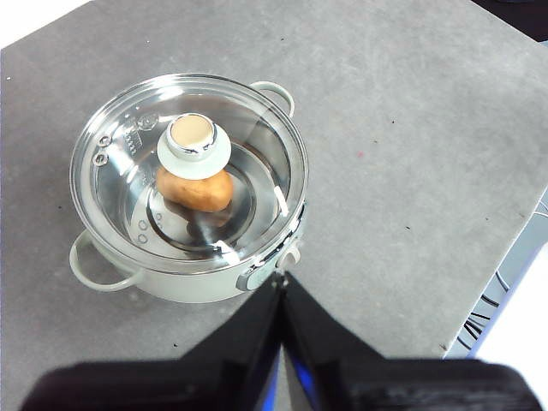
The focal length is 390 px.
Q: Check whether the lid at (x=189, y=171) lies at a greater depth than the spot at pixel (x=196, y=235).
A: No
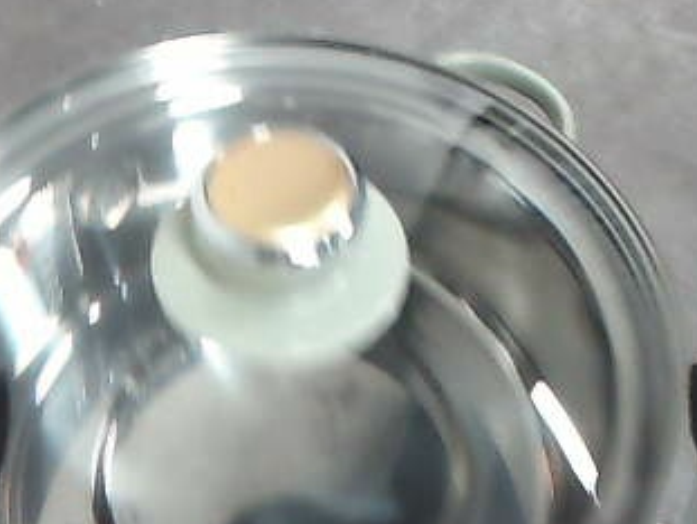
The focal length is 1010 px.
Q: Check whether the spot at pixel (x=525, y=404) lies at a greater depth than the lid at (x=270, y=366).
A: Yes
